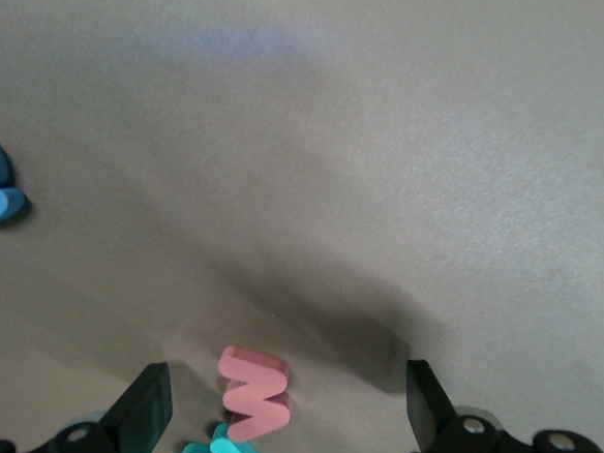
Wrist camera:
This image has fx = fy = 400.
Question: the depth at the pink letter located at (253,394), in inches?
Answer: I'd estimate 5.7 inches.

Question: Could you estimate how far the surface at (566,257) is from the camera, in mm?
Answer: Estimated at 137 millimeters.

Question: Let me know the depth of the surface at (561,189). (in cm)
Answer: It's 13.2 centimeters away.

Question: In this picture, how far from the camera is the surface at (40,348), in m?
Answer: Close to 0.155 meters.

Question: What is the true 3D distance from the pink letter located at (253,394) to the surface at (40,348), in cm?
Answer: That's roughly 8.4 centimeters.

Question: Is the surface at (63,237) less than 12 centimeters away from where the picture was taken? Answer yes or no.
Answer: No

